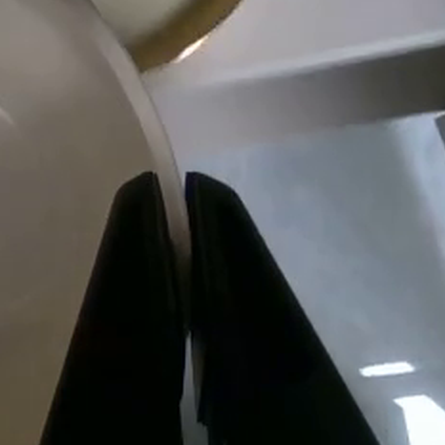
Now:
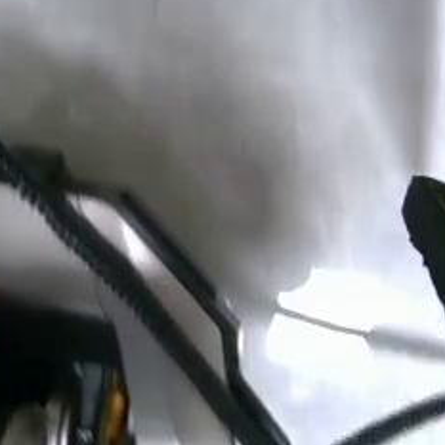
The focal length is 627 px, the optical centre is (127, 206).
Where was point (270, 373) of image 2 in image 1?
out of view
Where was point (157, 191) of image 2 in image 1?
out of view
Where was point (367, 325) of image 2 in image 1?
out of view
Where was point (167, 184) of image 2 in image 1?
out of view
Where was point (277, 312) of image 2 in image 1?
out of view
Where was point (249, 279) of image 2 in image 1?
out of view
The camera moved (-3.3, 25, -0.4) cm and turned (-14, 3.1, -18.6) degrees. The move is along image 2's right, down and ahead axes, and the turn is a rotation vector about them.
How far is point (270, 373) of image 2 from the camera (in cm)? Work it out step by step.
In image 1: out of view, so can't triangulate
Estimated depth ≈ 74.8 cm
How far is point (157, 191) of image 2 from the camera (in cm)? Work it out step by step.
In image 1: out of view, so can't triangulate
Estimated depth ≈ 72.0 cm
